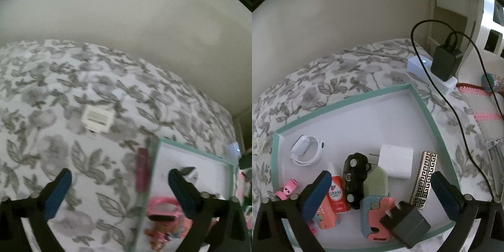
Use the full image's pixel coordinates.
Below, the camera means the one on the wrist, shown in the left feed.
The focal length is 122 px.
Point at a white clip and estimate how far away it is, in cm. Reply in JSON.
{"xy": [98, 118], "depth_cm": 20.6}
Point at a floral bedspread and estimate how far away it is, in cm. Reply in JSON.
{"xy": [40, 111], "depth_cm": 21.4}
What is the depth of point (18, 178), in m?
0.156
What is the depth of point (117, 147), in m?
0.222
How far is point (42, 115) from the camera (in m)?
0.212
